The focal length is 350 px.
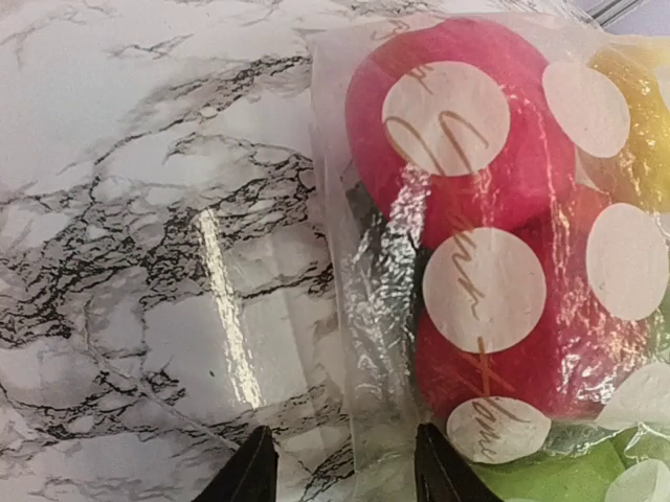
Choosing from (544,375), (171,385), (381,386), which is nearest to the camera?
(544,375)

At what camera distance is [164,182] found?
10.8cm

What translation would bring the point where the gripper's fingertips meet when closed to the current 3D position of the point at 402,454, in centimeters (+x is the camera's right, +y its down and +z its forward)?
(2.2, 2.1, 2.6)

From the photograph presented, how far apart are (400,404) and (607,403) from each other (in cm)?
7.1

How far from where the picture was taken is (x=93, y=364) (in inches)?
3.47

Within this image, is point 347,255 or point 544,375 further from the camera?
point 347,255

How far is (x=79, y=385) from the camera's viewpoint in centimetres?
8.4

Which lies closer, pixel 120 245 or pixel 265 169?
pixel 120 245

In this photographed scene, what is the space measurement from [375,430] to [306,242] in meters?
0.073

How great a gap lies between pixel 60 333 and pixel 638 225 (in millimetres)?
167

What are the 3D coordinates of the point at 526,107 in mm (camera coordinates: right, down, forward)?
(45, -37, 73)

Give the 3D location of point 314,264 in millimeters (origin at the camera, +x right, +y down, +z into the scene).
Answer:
(-9, 2, 124)

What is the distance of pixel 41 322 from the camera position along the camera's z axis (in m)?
0.083

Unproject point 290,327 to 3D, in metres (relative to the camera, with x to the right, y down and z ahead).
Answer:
(-0.017, 0.023, 0.116)

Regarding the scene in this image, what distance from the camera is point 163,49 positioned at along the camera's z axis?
116 millimetres

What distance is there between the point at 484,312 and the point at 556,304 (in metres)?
0.017

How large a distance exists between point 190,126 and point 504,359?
0.409ft

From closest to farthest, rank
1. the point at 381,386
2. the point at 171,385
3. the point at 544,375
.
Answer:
the point at 544,375
the point at 171,385
the point at 381,386

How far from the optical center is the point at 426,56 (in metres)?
0.081

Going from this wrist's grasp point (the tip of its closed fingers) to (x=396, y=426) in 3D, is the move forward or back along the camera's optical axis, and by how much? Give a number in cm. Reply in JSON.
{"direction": "forward", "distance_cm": 2.6}

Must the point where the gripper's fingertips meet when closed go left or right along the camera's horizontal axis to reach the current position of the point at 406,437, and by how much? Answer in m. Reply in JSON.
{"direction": "right", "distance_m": 0.023}

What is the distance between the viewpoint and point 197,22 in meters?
0.124

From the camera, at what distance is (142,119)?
0.356 ft

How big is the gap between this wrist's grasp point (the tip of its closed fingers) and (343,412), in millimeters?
24

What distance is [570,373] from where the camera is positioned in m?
0.069

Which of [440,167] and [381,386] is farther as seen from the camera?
[381,386]

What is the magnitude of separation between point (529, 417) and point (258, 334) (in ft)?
0.276
